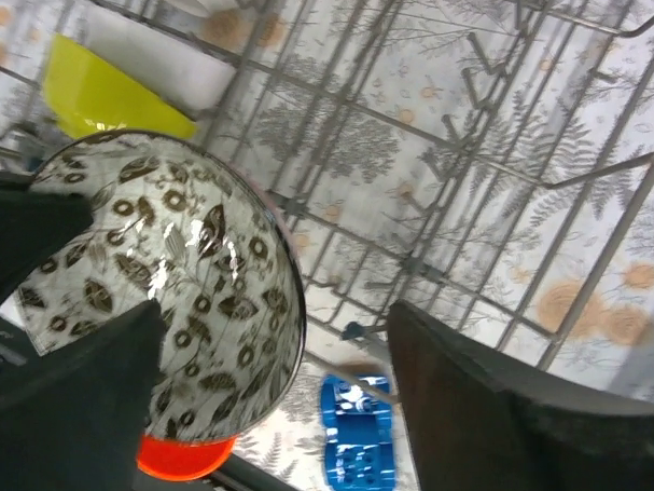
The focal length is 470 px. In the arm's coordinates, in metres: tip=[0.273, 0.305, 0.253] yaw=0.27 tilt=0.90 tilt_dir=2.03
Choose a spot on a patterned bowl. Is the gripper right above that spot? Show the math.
Patterned bowl: at (181, 246)
Going straight down, the gripper lands at: (289, 301)
Gap right in the image ~ -0.052 m
Gap up in the image ~ 0.021 m
Image right, in the arm's axes = (cos(yaw), sin(yaw)) = (cos(0.27), sin(0.27)) = (0.964, 0.267)
Image up, in the arm's axes = (-sin(yaw), cos(yaw)) = (-0.267, 0.964)
Move = gap right * image right + gap up * image up = -0.052 * (0.964, 0.267) + 0.021 * (-0.267, 0.964) = (-0.056, 0.006) m
Target = tip + move = (0.273, 0.305) + (-0.056, 0.006) = (0.217, 0.311) m
Distance to move = sqrt((-0.056)**2 + 0.006**2) = 0.056 m
Lined up (within 0.02 m)? 0.056 >= 0.02, so no
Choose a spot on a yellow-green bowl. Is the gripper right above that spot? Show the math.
Yellow-green bowl: at (98, 100)
Going straight down, the gripper lands at: (289, 301)
Gap right in the image ~ -0.141 m
Gap up in the image ~ 0.114 m
Image right, in the arm's axes = (cos(yaw), sin(yaw)) = (cos(0.27), sin(0.27)) = (0.964, 0.267)
Image up, in the arm's axes = (-sin(yaw), cos(yaw)) = (-0.267, 0.964)
Move = gap right * image right + gap up * image up = -0.141 * (0.964, 0.267) + 0.114 * (-0.267, 0.964) = (-0.166, 0.072) m
Target = tip + move = (0.273, 0.305) + (-0.166, 0.072) = (0.107, 0.377) m
Distance to move = sqrt((-0.166)**2 + 0.072**2) = 0.181 m
Lined up (within 0.02 m)? 0.181 >= 0.02, so no
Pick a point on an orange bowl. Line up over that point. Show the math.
Orange bowl: at (171, 462)
Going straight down, the gripper lands at: (289, 301)
Gap right in the image ~ -0.134 m
Gap up in the image ~ -0.151 m
Image right, in the arm's axes = (cos(yaw), sin(yaw)) = (cos(0.27), sin(0.27)) = (0.964, 0.267)
Image up, in the arm's axes = (-sin(yaw), cos(yaw)) = (-0.267, 0.964)
Move = gap right * image right + gap up * image up = -0.134 * (0.964, 0.267) + (-0.151) * (-0.267, 0.964) = (-0.089, -0.181) m
Target = tip + move = (0.273, 0.305) + (-0.089, -0.181) = (0.184, 0.124) m
Distance to move = sqrt((-0.089)**2 + (-0.181)**2) = 0.202 m
Already lined up (within 0.02 m)? 0.202 >= 0.02, so no
